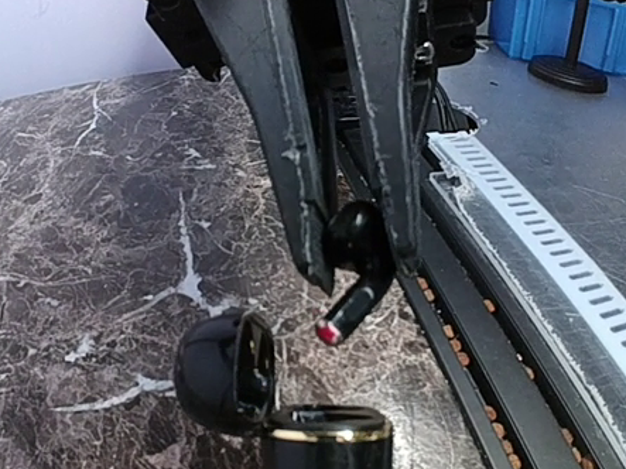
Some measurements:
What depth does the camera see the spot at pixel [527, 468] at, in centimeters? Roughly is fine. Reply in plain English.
The camera sees the spot at pixel [527, 468] at a depth of 17 cm.
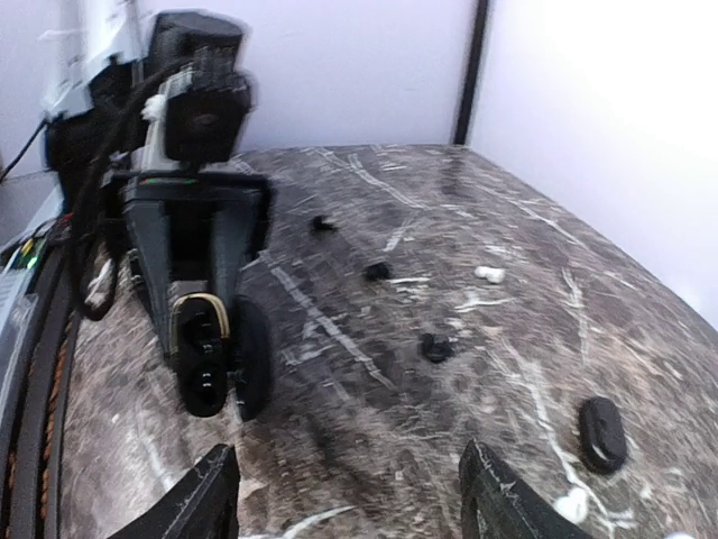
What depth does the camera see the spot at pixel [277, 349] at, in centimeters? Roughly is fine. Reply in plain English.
The camera sees the spot at pixel [277, 349] at a depth of 29 cm.
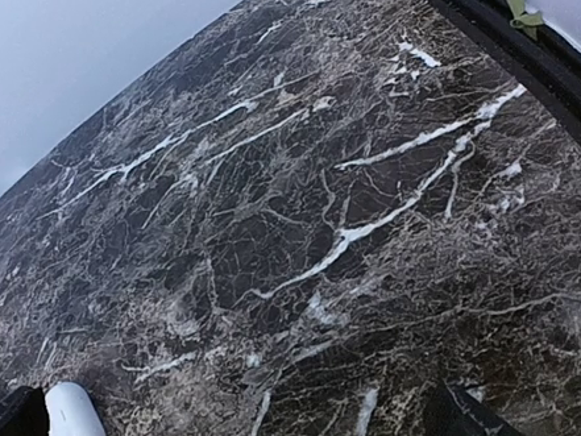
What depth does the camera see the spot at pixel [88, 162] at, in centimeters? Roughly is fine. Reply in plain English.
The camera sees the spot at pixel [88, 162] at a depth of 42 cm.
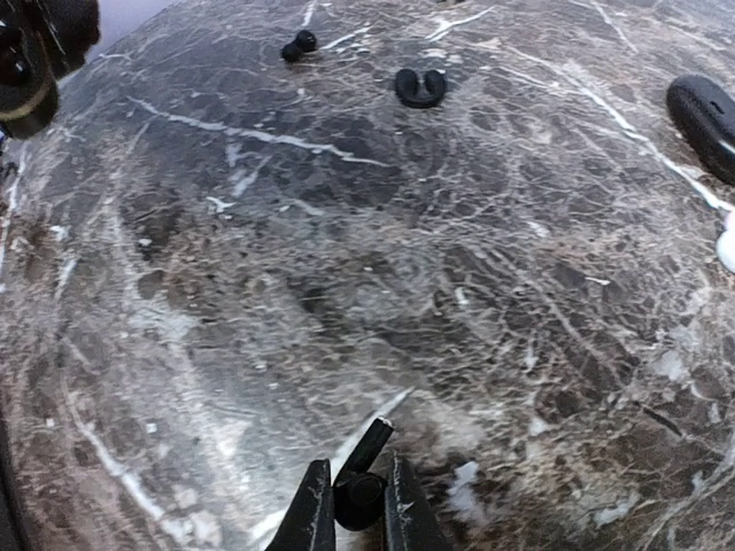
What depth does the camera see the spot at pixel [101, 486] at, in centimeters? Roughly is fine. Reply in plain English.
The camera sees the spot at pixel [101, 486] at a depth of 12 cm.
